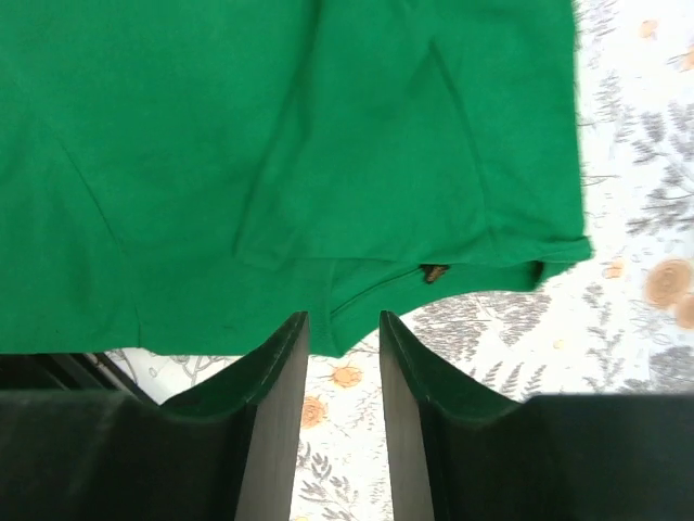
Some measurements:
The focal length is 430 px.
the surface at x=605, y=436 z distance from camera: 3 cm
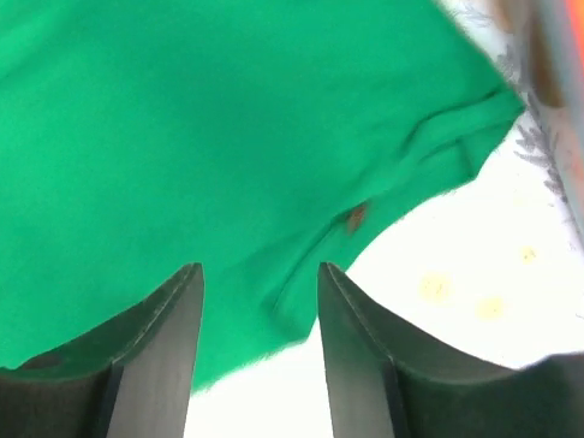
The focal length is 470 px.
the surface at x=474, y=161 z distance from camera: 25 cm
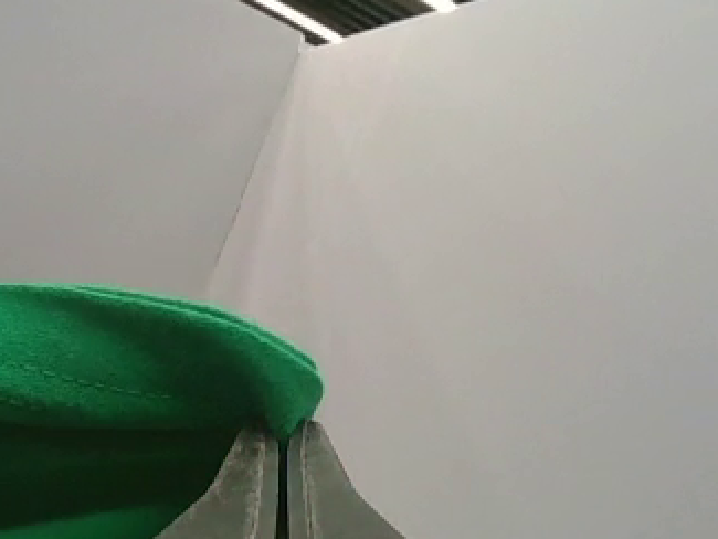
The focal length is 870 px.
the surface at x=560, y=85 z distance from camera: 45 cm
